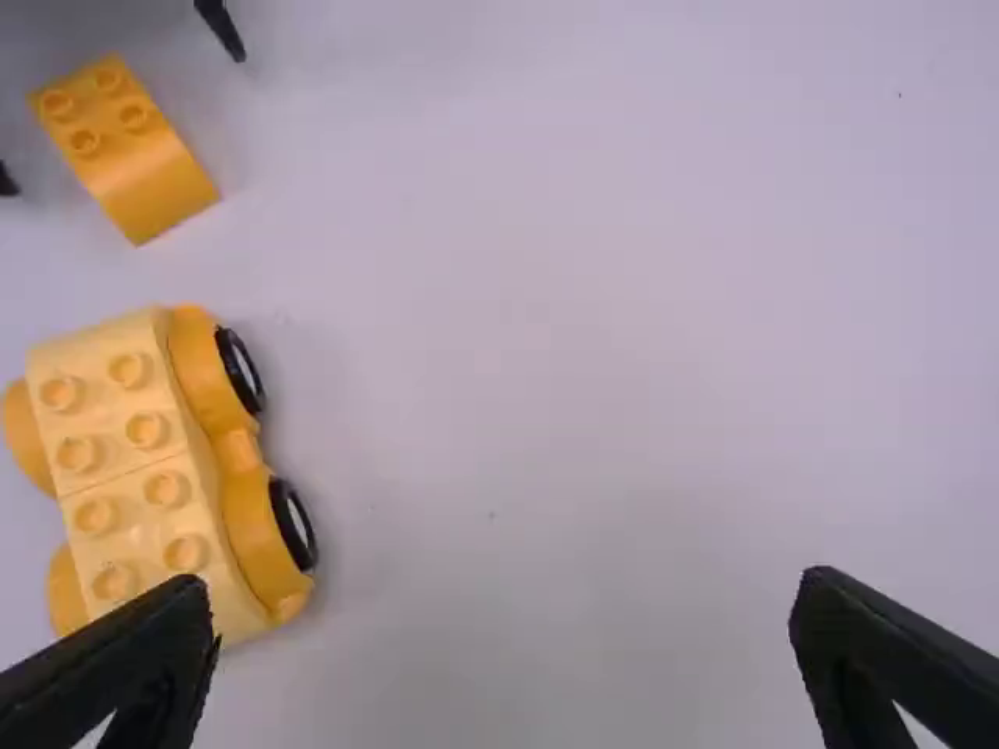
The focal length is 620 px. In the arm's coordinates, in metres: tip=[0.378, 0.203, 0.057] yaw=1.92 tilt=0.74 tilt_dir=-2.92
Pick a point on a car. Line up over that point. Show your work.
Car: pixel (164, 468)
Spot straight below the gripper: (472, 584)
Error right in the picture ~ -0.078 m
Error up in the picture ~ 0.029 m
Picture right, in the arm's axes = (cos(yaw), sin(yaw)) = (cos(1.92), sin(1.92)) = (-0.342, 0.940)
Picture up, in the arm's axes = (-sin(yaw), cos(yaw)) = (-0.940, -0.342)
Move = error right * picture right + error up * picture up = -0.078 * (-0.342, 0.940) + 0.029 * (-0.940, -0.342) = (-0.001, -0.083) m
New position = tip + move = (0.378, 0.203) + (-0.001, -0.083) = (0.377, 0.120) m
Length of the move = sqrt((-0.001)**2 + (-0.083)**2) = 0.083 m
Lined up already (within 0.02 m)? 0.083 >= 0.02, so no
